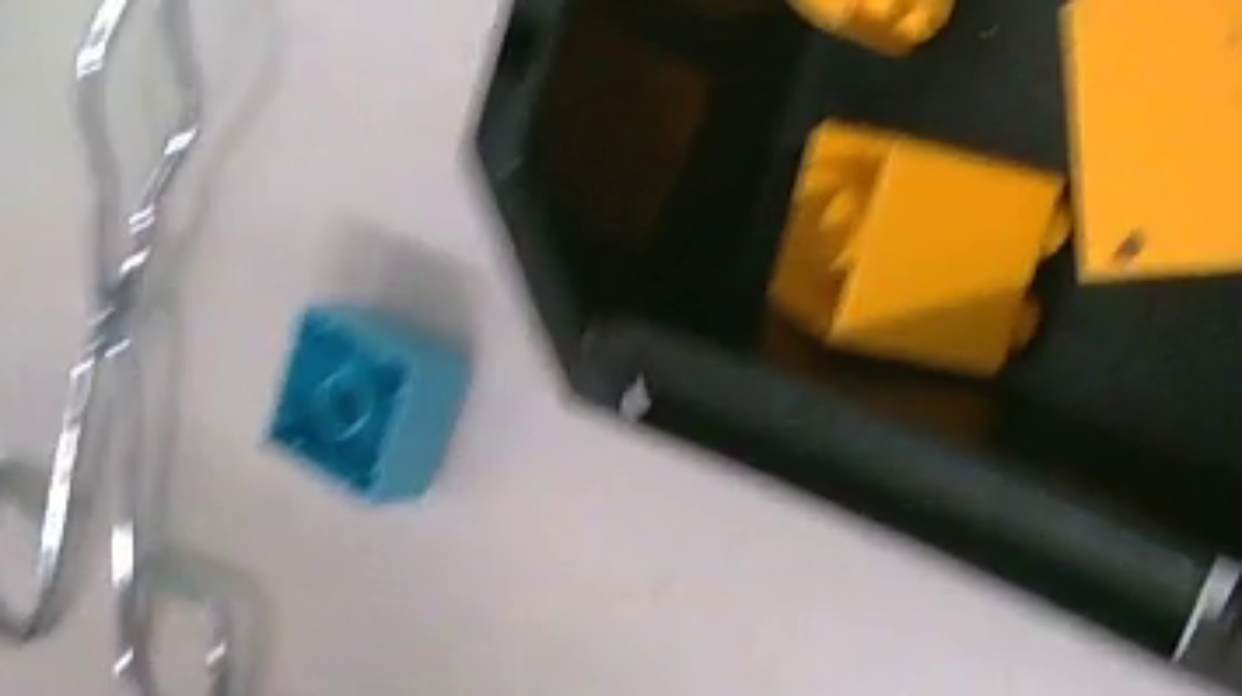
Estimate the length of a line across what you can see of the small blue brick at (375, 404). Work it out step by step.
Physical span ≈ 3.7 cm
Edges: (283, 374), (452, 430)
Apparent span = √((452 - 283)² + (430 - 374)²) = 178 px
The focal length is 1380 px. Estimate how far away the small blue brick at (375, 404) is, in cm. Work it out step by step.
Depth = focal length × physical span / apparent span = 1380 × 3.7 / 178 = 28.7 cm
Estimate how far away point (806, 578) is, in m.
0.250
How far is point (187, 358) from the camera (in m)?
0.333
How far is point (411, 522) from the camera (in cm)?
29.9
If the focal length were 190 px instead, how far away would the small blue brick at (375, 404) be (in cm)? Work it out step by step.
Depth = focal length × physical span / apparent span = 190 × 3.7 / 178 = 3.9 cm
